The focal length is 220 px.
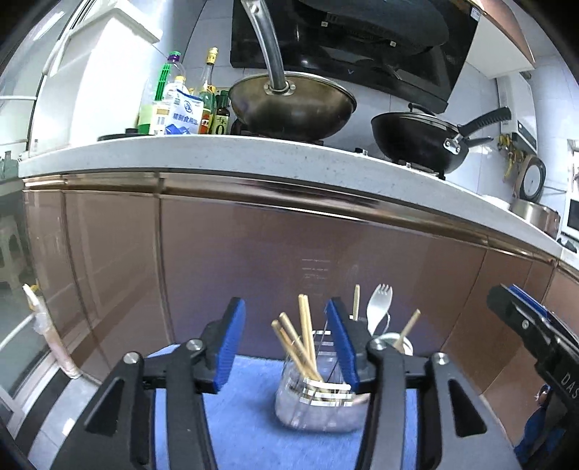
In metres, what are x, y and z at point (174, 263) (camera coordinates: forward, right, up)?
(0.295, -0.164, -0.029)

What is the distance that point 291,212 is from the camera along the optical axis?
0.271 meters

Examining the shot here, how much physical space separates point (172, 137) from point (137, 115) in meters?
0.349

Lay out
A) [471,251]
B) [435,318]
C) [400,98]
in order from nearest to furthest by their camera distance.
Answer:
[471,251]
[435,318]
[400,98]

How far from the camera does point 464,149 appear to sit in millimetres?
410

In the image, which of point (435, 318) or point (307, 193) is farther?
point (435, 318)

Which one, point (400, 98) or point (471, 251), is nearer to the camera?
point (471, 251)

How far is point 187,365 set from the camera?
6.5 cm

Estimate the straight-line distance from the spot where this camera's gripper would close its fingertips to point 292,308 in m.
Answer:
0.197

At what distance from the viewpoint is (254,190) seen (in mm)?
262

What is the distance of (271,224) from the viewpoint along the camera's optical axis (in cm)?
27.6

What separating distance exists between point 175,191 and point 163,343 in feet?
0.955

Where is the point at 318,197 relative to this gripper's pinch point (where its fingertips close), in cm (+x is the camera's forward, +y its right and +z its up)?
(13.4, 3.9, 9.1)

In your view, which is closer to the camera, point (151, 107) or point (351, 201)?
point (351, 201)

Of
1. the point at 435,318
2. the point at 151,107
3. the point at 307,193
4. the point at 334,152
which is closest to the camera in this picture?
the point at 334,152

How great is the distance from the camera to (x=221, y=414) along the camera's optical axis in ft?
0.753

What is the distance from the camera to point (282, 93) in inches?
14.17

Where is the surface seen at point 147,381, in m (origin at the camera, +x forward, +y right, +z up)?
(0.062, -0.055, -0.054)

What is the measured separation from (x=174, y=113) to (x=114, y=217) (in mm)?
311

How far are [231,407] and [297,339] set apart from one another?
0.569 feet

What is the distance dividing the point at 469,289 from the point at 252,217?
422 mm

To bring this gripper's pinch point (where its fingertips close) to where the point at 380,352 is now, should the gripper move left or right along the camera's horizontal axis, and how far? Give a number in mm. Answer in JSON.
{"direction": "right", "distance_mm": 35}

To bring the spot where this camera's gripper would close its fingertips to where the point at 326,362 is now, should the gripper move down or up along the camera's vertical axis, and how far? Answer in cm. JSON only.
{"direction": "down", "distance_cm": 11.0}

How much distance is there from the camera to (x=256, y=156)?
242 mm

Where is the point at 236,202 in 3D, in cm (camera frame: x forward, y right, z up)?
(26.7, -6.2, 5.1)

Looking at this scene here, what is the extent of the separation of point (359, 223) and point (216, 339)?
0.781 feet

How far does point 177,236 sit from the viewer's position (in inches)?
11.08
